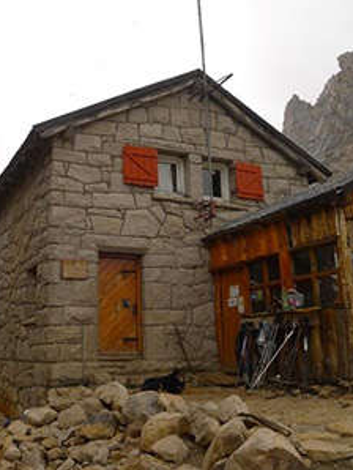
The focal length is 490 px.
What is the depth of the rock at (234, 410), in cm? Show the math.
Endpoints: (216, 414), (245, 402)
Physical size ≈ 27.9 cm
Size in pixels = √((245 - 216)² + (414 - 402)²) = 31 px
Distance from the camera = focal length × physical size / size in pixels = 490 × 27.9 / 31 = 441.0 cm
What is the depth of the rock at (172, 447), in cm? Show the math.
Endpoints: (150, 449), (189, 449)
Physical size ≈ 32.9 cm
Size in pixels = 189 - 150 = 39 px
Distance from the camera = focal length × physical size / size in pixels = 490 × 32.9 / 39 = 413.4 cm
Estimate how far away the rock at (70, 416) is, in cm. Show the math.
Endpoints: (57, 425), (85, 411)
Physical size ≈ 35.8 cm
Size in pixels = √((85 - 57)² + (425 - 411)²) = 31 px
Distance from the camera = focal length × physical size / size in pixels = 490 × 35.8 / 31 = 565.9 cm
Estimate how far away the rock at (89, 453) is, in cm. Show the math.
Endpoints: (70, 449), (109, 452)
Physical size ≈ 37.9 cm
Size in pixels = √((109 - 70)² + (452 - 449)²) = 39 px
Distance from the camera = focal length × physical size / size in pixels = 490 × 37.9 / 39 = 476.2 cm
